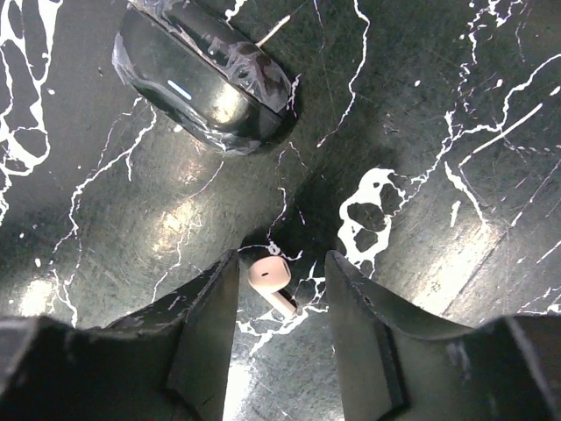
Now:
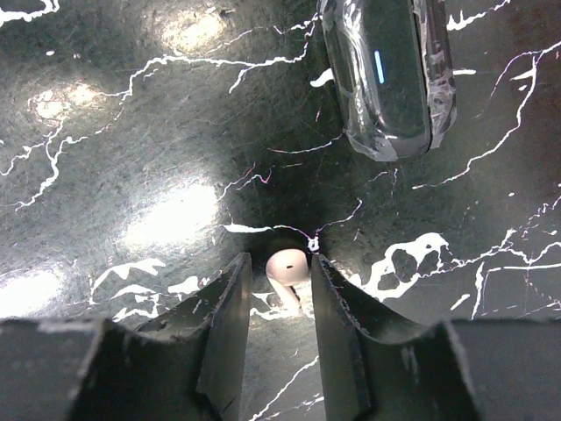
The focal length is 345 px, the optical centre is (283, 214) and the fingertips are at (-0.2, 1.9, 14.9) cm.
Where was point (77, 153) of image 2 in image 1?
[76, 288]
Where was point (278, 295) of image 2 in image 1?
[275, 307]
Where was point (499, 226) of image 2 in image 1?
[431, 119]
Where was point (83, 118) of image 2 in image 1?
[64, 264]
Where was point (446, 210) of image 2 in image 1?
[365, 143]
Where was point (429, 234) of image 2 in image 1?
[368, 173]
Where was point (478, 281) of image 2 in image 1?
[457, 183]
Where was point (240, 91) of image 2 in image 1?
[136, 174]
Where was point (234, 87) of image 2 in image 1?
[130, 174]
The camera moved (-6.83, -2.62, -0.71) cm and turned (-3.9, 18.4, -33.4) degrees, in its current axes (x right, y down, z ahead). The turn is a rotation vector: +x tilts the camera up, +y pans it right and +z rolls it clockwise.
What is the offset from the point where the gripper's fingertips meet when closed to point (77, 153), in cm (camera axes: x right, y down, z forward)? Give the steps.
In image 1: (76, 288)
Lens distortion: small
Without the rotation = (76, 288) rotated by (3.9, -18.4, 33.4) degrees = (-115, 80)
Parallax in x = -115 − 77 = -192 px
Pixels from centre = -115 − 283 = -398 px
Depth = (focal length × move right − pixels from centre × move ahead) ÷ parallax = (345 × (-6.83) − (-398) × (-0.71)) ÷ (-192) = (-2356.35 − 282.58) ÷ (-192) = -2638.93 ÷ (-192) = 13.7 cm
Right of the camera ≈ -8.3 cm
Down from the camera ≈ -2.5 cm
Offset = (right, down, depth) − fingertips = (-8.3, -2.5, 13.7) − (-0.2, 1.9, 14.9) = (-8.1, -4.4, -1.2) cm
Between the fingers? no
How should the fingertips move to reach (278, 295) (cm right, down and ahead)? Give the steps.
In image 1: (275, 307)
Lens distortion: small
Without the rotation = (275, 307) rotated by (3.9, -18.4, 33.4) degrees = (118, 236)
Parallax in x = 118 − 278 = -160 px
Pixels from centre = 118 − 283 = -165 px
Depth = (focal length × move right − pixels from centre × move ahead) ÷ parallax = (345 × (-6.83) − (-165) × (-0.71)) ÷ (-160) = (-2356.35 − 117.15) ÷ (-160) = -2473.5 ÷ (-160) = 15.5 cm
Right of the camera = (x − centre x) × depth ÷ focal length = (278 − 283) × 15.5 ÷ 345 = -0.2 cm
Down from the camera = (y − centre y) × depth ÷ focal length = (295 − 214) × 15.5 ÷ 345 = 3.6 cm
Offset = (right, down, depth) − fingertips = (-0.2, 3.6, 15.5) − (-0.2, 1.9, 14.9) = (0.0, 1.7, 0.6) cm
Between the fingers? maybe
